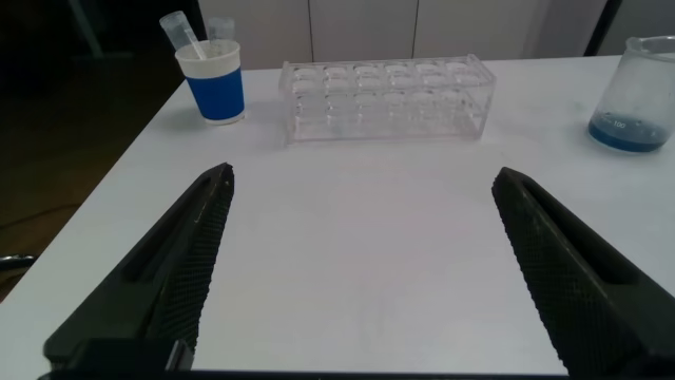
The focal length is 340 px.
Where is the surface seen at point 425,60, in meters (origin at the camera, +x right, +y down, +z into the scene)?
(0.116, -0.158, 0.419)

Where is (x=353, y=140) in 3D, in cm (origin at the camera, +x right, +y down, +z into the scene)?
(2.7, -5.8, 41.5)

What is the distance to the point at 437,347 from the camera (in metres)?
0.227

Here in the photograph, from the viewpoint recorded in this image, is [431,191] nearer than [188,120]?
Yes

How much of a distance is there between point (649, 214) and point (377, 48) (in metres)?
1.192

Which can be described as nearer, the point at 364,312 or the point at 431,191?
the point at 364,312

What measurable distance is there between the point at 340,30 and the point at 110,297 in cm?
139.5

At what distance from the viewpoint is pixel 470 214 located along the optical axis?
0.316 m

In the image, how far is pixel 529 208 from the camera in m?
0.096

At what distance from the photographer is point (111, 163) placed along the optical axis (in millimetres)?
1783

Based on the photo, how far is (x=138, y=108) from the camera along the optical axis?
223.4 centimetres

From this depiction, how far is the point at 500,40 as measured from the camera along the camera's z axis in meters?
1.106

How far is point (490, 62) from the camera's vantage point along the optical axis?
1.900 ft

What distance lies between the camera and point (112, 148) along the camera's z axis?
1889 mm

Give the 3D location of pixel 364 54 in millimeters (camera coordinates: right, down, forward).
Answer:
(132, -538, 1362)

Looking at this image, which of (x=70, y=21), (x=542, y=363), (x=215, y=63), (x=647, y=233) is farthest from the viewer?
(x=70, y=21)

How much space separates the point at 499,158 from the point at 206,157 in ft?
1.103

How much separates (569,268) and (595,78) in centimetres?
59.4

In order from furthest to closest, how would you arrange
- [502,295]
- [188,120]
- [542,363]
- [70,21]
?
[70,21], [188,120], [502,295], [542,363]

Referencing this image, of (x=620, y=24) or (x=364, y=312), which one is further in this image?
(x=620, y=24)

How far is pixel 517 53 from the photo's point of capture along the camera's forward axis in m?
1.090

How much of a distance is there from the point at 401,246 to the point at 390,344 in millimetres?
85

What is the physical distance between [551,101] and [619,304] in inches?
19.51
